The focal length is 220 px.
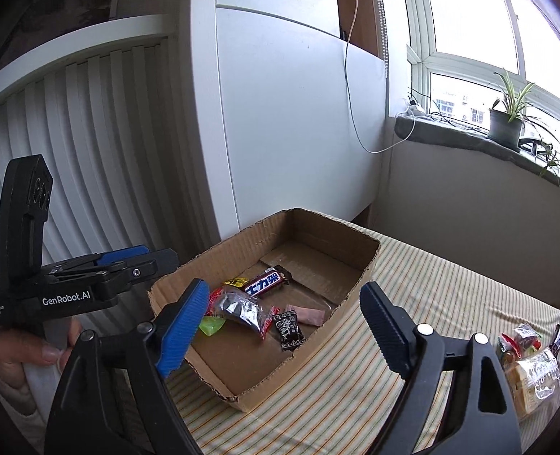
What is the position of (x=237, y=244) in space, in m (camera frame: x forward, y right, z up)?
(0.312, -0.060, -0.024)

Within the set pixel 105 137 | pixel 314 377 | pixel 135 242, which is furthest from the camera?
pixel 135 242

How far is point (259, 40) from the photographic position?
0.235m

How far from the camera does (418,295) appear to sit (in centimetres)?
26.1

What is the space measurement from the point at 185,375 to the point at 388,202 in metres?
0.817

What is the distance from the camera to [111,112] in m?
0.234

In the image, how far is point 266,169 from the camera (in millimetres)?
346

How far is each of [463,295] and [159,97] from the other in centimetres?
57.1

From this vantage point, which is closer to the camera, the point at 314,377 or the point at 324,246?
the point at 314,377

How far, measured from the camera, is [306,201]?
465 mm

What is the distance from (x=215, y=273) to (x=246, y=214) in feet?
0.354

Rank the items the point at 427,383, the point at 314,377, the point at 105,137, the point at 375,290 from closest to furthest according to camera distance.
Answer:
the point at 427,383
the point at 375,290
the point at 314,377
the point at 105,137

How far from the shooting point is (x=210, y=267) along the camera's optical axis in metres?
0.285

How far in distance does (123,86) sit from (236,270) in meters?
0.347

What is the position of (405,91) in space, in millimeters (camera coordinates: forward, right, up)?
(717, 545, 588)

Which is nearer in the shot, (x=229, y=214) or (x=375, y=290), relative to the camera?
(x=375, y=290)

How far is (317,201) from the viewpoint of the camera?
49.4 cm

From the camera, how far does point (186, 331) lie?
81 millimetres

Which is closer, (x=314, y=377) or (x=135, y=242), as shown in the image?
(x=314, y=377)

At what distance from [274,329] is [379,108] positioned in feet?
2.226

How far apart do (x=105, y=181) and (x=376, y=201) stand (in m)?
0.848

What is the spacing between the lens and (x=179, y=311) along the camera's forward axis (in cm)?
8.2

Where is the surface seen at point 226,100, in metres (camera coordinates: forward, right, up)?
(0.246, -0.069, 0.162)
